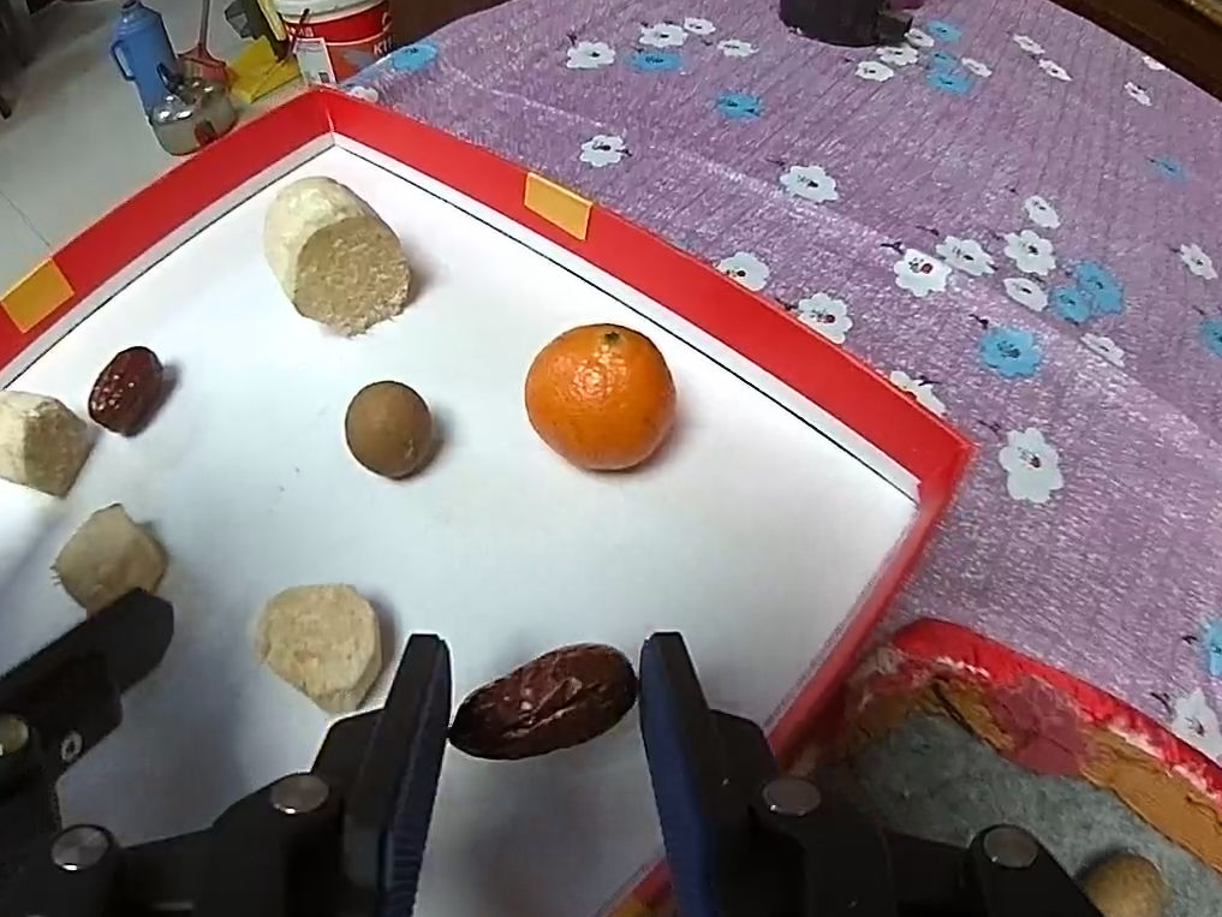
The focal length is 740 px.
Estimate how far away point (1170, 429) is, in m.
0.178
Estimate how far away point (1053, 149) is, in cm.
26.1
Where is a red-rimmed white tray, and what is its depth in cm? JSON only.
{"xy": [922, 451], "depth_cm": 16.2}
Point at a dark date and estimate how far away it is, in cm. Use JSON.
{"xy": [543, 718], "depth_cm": 11.1}
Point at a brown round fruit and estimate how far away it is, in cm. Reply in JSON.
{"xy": [389, 429], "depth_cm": 16.8}
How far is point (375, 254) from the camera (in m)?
0.197
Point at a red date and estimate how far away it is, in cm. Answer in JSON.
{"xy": [125, 387], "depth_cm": 18.8}
